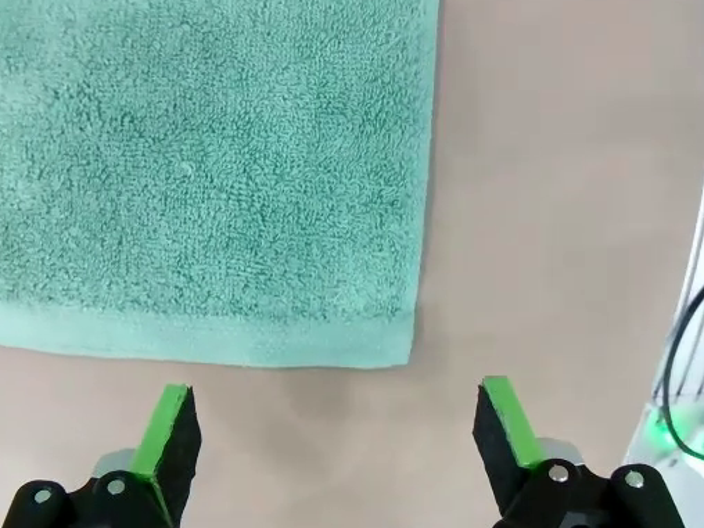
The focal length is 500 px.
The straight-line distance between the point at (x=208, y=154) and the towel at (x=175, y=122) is 1.5 cm.
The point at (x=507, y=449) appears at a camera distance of 10.9 cm.
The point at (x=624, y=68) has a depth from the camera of 15.4 cm.
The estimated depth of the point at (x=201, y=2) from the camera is 13.7 cm.
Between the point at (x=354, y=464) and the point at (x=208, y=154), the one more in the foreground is the point at (x=208, y=154).
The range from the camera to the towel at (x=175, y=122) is 14.7 cm.
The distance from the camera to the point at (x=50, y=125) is 14.3 cm.
